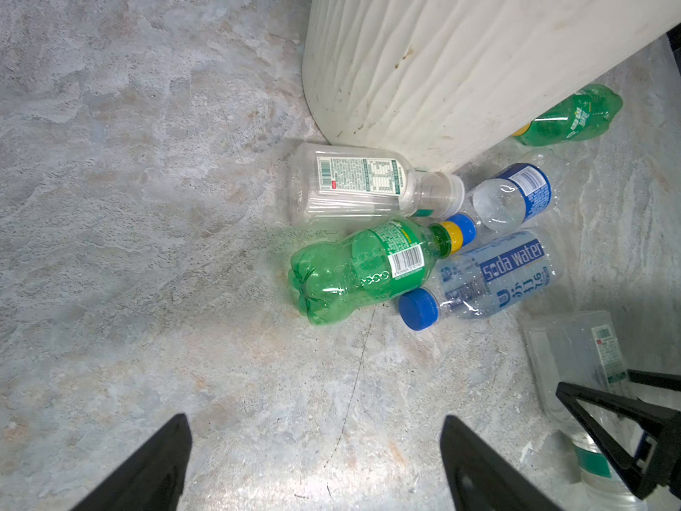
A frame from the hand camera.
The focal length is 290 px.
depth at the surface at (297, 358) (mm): 242
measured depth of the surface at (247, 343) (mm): 230
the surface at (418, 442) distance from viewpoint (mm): 261
